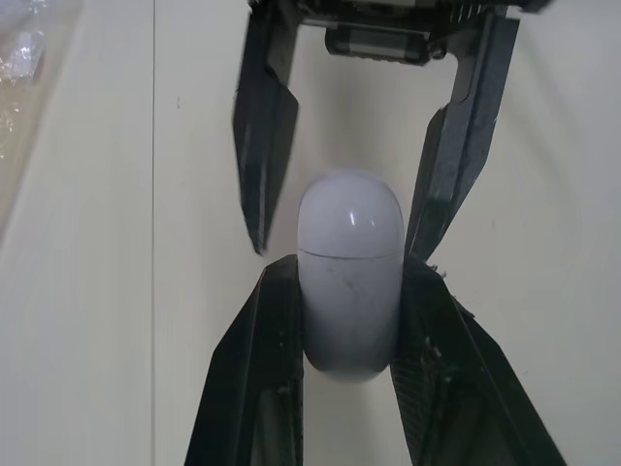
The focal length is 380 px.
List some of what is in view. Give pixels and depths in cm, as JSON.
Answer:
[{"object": "white pill-shaped earbud case", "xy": [350, 282], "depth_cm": 6.9}]

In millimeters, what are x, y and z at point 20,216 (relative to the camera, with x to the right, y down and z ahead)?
(-248, -14, 321)

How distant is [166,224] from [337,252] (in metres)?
0.23

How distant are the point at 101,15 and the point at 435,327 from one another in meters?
0.46

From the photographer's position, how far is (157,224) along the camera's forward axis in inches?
10.96

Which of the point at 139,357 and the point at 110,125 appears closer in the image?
the point at 139,357

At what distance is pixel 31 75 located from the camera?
36.4 centimetres

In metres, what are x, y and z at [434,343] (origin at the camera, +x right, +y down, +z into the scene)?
(0.020, 0.018, 0.062)

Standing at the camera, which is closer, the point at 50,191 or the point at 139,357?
the point at 139,357

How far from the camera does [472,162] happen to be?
0.10 m

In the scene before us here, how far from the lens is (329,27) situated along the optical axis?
0.12 metres

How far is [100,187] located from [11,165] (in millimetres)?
106

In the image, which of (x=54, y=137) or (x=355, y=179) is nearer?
(x=355, y=179)

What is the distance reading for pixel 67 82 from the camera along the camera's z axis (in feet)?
1.19

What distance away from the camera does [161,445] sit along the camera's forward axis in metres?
0.22

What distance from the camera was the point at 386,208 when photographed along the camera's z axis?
0.07 m

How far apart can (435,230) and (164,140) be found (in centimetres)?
26.3

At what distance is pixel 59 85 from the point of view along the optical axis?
36.5cm
